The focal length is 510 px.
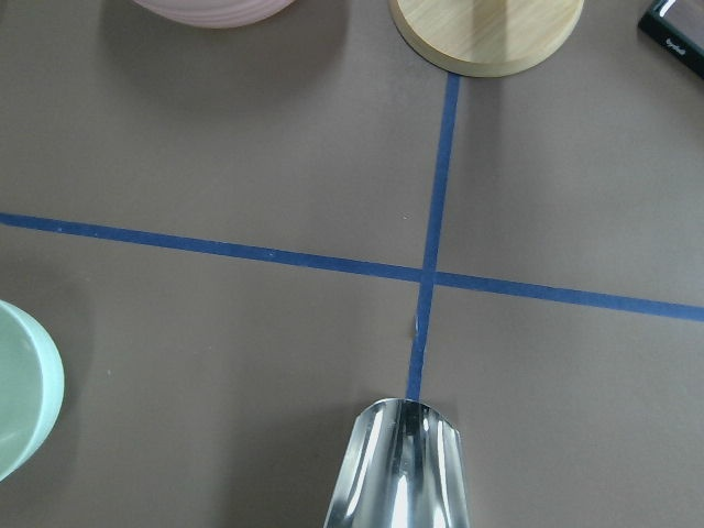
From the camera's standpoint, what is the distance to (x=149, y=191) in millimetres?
398

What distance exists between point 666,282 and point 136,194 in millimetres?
400

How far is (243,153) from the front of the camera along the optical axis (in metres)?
0.40

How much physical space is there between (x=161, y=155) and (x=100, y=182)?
52mm

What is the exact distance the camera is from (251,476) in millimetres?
368

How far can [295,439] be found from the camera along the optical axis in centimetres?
36.9

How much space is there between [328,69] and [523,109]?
153mm

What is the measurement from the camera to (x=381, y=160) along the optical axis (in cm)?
38.7

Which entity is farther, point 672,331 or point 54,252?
point 54,252

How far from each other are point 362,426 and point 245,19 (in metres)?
0.31

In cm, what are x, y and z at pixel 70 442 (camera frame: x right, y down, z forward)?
(-21.0, 13.4, 37.8)

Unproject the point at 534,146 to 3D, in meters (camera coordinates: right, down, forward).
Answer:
(0.135, -0.086, 0.380)

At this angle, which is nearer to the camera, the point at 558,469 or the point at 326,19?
the point at 558,469

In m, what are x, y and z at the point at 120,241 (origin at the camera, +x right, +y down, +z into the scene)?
(-0.181, -0.016, 0.395)

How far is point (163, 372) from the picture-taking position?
0.38 metres

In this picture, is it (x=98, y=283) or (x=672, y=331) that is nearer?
(x=672, y=331)

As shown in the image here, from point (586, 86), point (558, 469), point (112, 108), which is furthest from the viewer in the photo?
point (112, 108)

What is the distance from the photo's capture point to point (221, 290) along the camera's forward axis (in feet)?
1.26

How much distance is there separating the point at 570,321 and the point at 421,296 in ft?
0.35

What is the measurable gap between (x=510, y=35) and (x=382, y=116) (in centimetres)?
11.1

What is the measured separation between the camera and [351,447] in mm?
349

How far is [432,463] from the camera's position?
1.122 feet

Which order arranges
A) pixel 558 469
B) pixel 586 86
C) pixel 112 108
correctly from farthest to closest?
pixel 112 108
pixel 586 86
pixel 558 469
